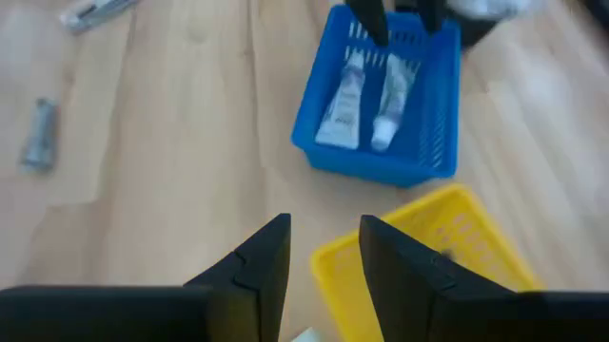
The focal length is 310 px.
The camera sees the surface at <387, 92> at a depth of 283 millimetres.
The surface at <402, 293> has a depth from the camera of 74 millimetres.
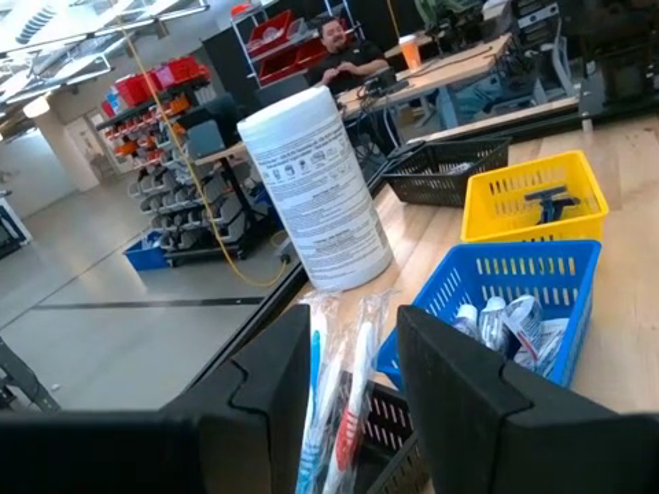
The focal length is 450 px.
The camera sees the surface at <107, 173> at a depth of 4878 millimetres.
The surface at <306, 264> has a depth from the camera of 519 millimetres.
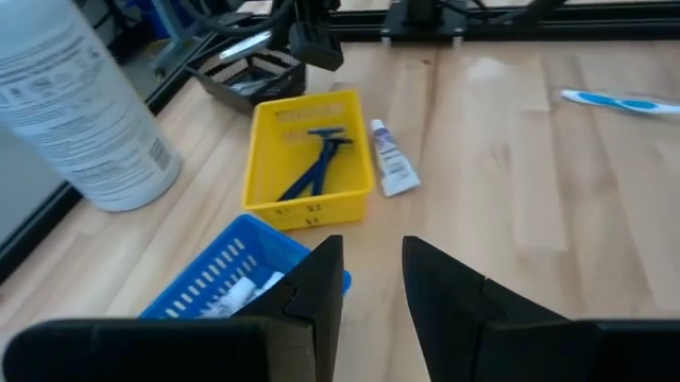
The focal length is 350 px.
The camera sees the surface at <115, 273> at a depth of 334 millimetres.
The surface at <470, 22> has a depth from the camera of 514 millimetres.
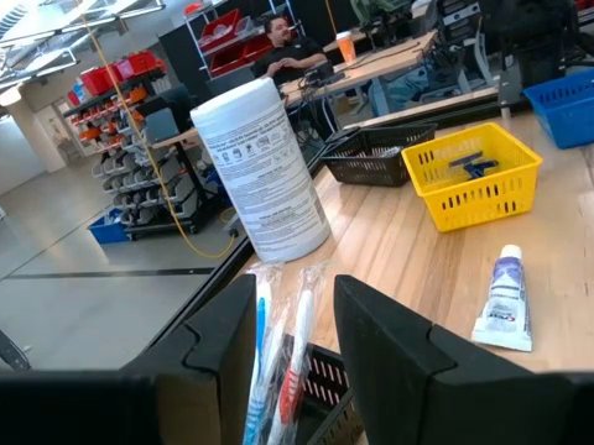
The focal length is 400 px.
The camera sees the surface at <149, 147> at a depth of 2755 millimetres.
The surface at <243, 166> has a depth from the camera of 455 millimetres.
